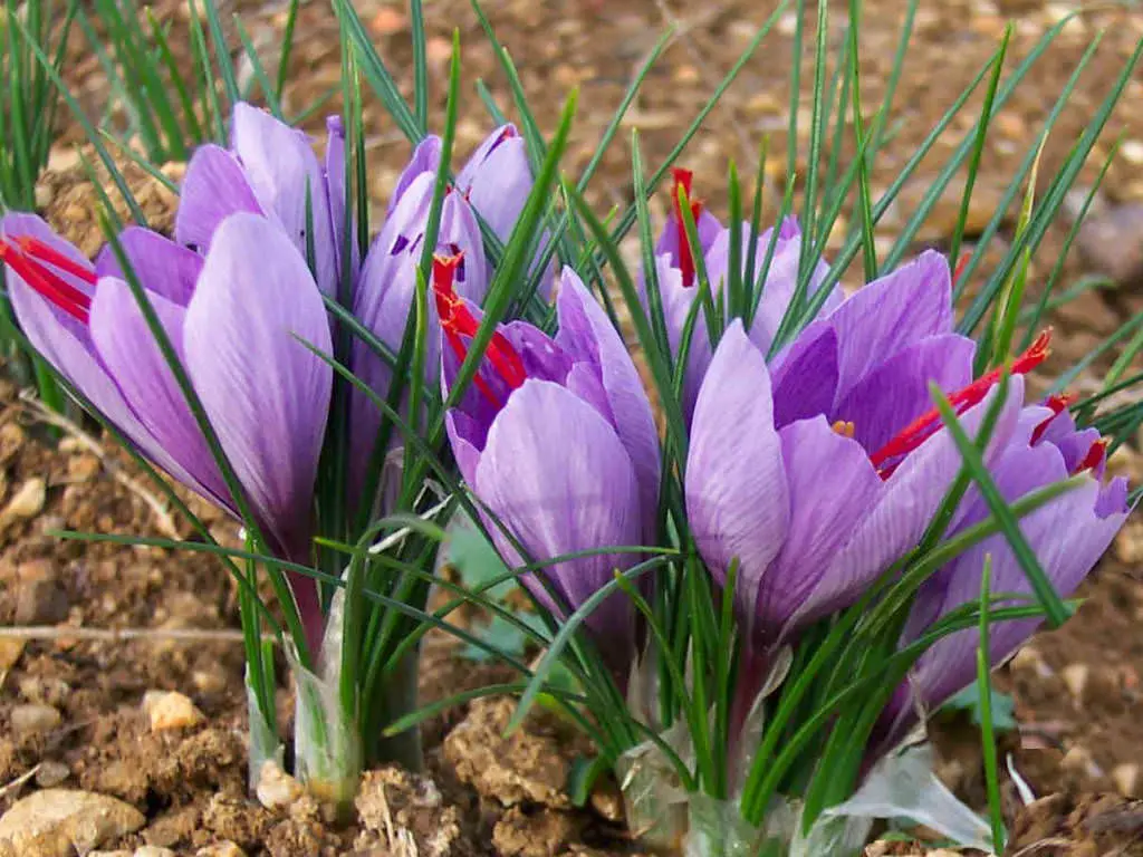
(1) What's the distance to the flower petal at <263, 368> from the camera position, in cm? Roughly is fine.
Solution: roughly 26 cm
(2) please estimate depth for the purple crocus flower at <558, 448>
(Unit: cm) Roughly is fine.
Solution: roughly 25 cm
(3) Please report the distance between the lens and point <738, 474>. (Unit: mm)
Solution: roughly 249 mm
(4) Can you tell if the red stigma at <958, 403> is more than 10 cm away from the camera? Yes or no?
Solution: yes
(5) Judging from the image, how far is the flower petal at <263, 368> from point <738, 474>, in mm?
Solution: roughly 59 mm
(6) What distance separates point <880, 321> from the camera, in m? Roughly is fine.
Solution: roughly 0.27 m
